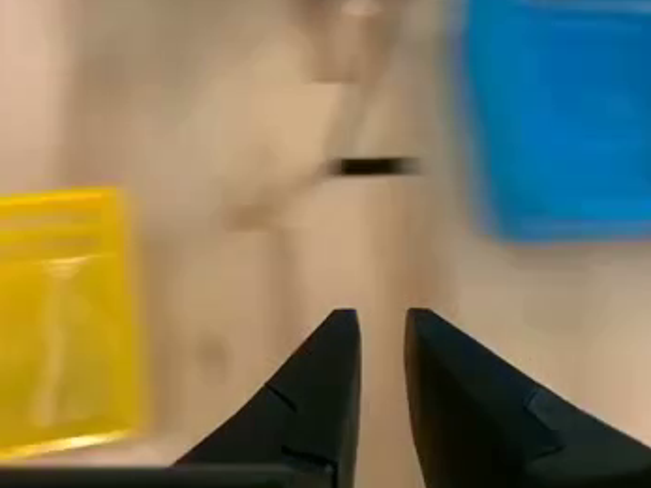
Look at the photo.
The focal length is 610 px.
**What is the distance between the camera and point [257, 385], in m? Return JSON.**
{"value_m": 0.323}

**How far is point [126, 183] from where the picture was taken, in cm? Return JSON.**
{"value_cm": 35.1}

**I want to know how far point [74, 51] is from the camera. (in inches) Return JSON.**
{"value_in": 14.7}

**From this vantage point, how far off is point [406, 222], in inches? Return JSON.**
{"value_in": 14.4}

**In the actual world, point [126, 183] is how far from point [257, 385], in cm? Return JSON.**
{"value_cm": 13.6}

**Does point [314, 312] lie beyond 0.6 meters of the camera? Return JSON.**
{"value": false}

